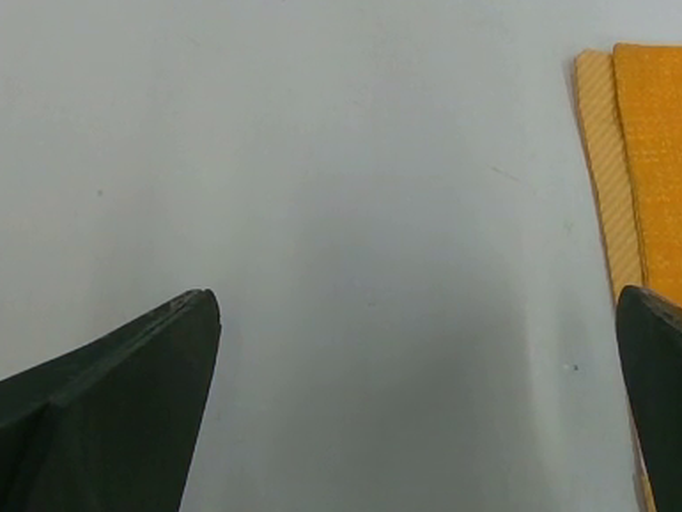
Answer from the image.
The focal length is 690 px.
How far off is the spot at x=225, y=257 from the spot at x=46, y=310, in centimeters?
4.9 centimeters

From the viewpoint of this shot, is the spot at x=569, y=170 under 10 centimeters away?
no

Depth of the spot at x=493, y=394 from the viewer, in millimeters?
177 millimeters

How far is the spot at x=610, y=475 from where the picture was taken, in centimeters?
16.8 centimeters

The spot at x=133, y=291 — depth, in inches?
7.7 inches

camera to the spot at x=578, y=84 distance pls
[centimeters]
20.8 centimeters

